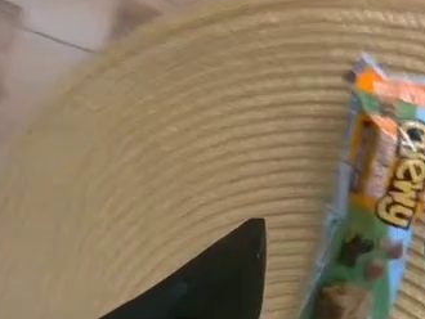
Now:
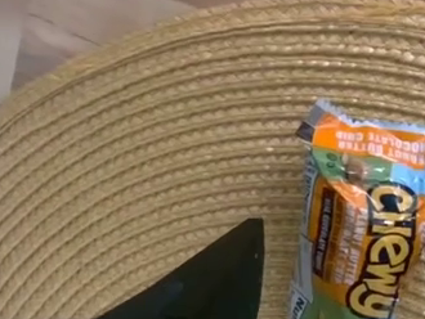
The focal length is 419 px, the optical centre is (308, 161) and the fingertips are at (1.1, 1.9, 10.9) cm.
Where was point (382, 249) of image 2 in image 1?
[406, 170]
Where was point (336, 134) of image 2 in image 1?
[374, 83]
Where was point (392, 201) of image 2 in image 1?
[416, 133]
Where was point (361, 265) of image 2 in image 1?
[389, 180]
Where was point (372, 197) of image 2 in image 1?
[401, 129]
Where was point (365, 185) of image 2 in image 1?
[396, 120]
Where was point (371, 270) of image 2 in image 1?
[397, 185]
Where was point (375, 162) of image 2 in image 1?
[404, 105]
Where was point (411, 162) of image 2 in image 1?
out of view
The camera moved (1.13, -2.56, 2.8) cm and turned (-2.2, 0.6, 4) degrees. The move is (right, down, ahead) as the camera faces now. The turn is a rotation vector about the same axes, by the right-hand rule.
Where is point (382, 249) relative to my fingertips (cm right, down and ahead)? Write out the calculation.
Same point in image 1: (406, 170)
Lens distortion: small
Corrected for the turn = (406, 170) rotated by (2.2, -0.6, -4) degrees = (401, 147)
Disparity in y = 147 - 249 = -102 px
Pixels from centre = 147 - 161 = -14 px
Depth = (focal length · move down - pixels from centre · move ahead) / disparity = (419 · (-2.56) - (-14) · 2.8) / (-102) = (-1072.64 - (-39.2)) / (-102) = -1033.44 / (-102) = 10.1 cm
Right of the camera = (x - centre x) · depth / focal length = (382 - 308) · 10.1 / 419 = 1.8 cm
Down from the camera = (y - centre y) · depth / focal length = (249 - 161) · 10.1 / 419 = 2.1 cm
From the fingertips = (right, down, depth) - fingertips = (1.8, 2.1, 10.1) - (1.1, 1.9, 10.9) = (0.7, 0.2, -0.8) cm
Would closing now pinch that exact spot? yes
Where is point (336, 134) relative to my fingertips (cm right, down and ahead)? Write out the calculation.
Same point in image 1: (374, 83)
Lens distortion: small
Corrected for the turn = (374, 83) rotated by (2.2, -0.6, -4) degrees = (364, 62)
Disparity in y = 62 - 134 = -72 px
Pixels from centre = 62 - 161 = -99 px
Depth = (focal length · move down - pixels from centre · move ahead) / disparity = (419 · (-2.56) - (-99) · 2.8) / (-72) = (-1072.64 - (-277.2)) / (-72) = -795.44 / (-72) = 11.0 cm
Right of the camera = (x - centre x) · depth / focal length = (336 - 308) · 11.0 / 419 = 0.7 cm
Down from the camera = (y - centre y) · depth / focal length = (134 - 161) · 11.0 / 419 = -0.7 cm
From the fingertips = (right, down, depth) - fingertips = (0.7, -0.7, 11.0) - (1.1, 1.9, 10.9) = (-0.4, -2.6, 0.1) cm
Would closing now pinch that exact spot? no
